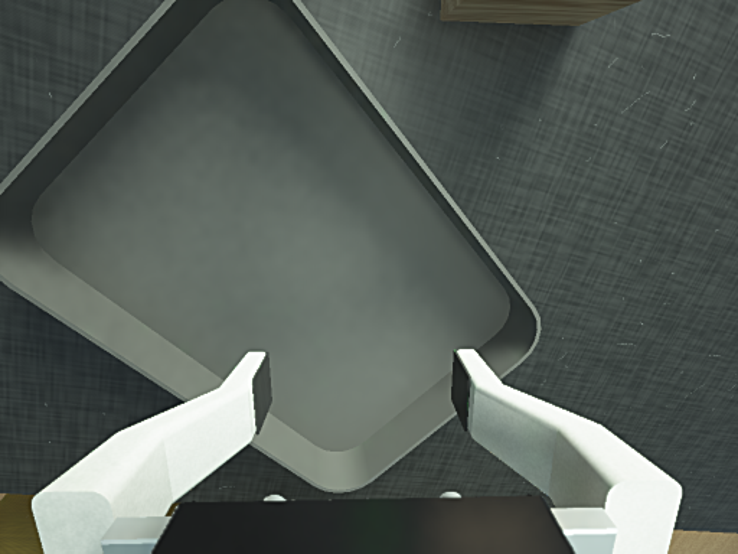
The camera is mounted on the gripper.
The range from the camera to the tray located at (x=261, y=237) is 10.3 in.
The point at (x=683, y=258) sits 13.1 in from the camera.
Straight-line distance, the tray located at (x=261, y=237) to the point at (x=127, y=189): 3.4 in.
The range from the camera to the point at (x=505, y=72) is 9.9 in.
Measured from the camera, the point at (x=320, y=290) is 11.2 in away.
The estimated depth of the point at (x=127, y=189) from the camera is 9.4 in.
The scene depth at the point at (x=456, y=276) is 11.7 in.
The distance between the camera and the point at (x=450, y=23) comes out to 9.3 in.
